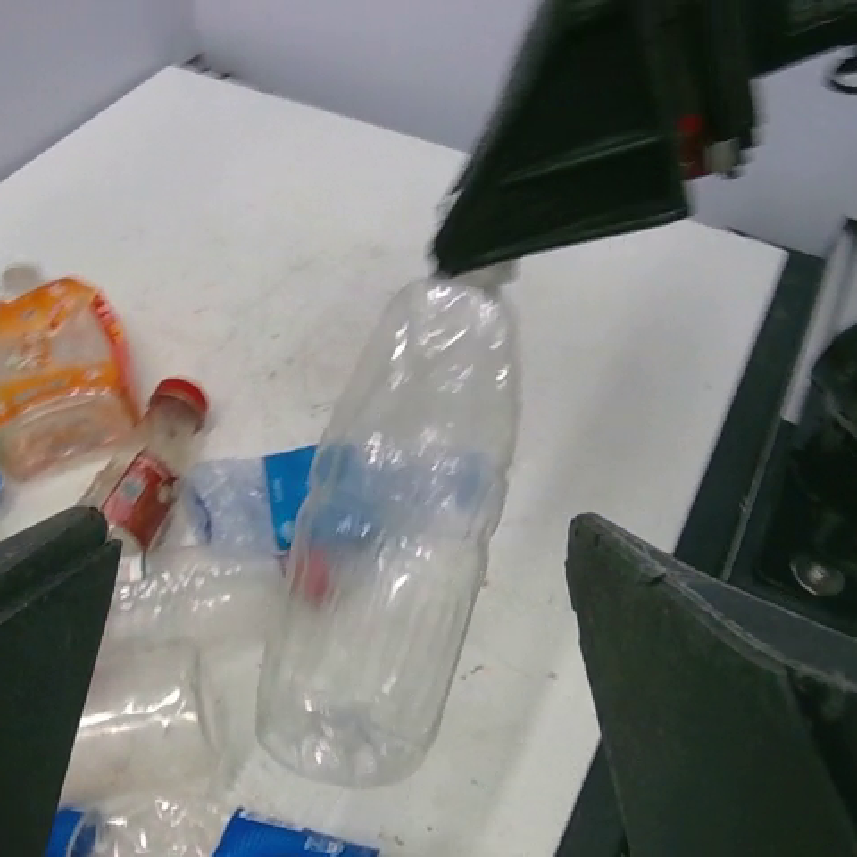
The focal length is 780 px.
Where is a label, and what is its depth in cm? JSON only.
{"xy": [141, 495], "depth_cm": 47.0}
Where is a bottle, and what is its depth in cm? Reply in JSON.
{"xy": [400, 513], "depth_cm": 25.7}
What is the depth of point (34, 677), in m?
0.114
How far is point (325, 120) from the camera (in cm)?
81.8
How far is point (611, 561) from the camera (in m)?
0.121
